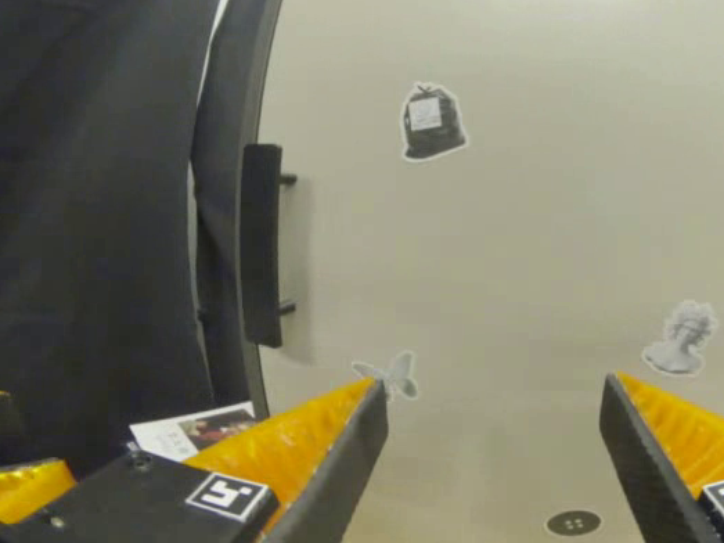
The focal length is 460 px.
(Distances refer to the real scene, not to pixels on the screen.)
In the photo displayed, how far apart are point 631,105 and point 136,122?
3.142 ft

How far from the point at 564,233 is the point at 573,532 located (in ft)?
0.78

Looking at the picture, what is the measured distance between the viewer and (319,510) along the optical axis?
0.09 m

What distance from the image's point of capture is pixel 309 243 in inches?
11.04

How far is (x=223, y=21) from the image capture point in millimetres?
883

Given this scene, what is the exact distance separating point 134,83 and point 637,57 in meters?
0.96

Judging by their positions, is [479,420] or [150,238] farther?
[150,238]

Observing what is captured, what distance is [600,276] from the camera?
192 millimetres

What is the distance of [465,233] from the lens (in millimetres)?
225

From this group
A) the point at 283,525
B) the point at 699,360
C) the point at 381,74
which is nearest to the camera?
the point at 283,525

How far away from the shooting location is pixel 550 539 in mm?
244

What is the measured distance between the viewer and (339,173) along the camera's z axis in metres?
0.26

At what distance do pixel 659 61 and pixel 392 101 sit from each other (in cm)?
14.6

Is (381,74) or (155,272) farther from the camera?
(155,272)

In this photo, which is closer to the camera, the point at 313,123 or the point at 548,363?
the point at 548,363

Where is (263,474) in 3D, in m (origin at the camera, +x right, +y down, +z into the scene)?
(-0.028, 0.057, 0.099)

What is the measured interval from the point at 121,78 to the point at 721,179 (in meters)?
1.02

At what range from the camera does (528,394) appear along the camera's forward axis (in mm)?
226

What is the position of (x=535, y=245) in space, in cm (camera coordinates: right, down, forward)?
(8.5, -1.3, 20.7)

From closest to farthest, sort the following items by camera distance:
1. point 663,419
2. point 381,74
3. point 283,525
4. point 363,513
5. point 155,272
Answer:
point 283,525 < point 663,419 < point 381,74 < point 363,513 < point 155,272

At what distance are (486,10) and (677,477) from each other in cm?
24.6

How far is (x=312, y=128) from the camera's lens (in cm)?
26.4

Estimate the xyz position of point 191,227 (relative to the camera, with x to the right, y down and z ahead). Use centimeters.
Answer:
(-42.6, -10.5, 104.0)
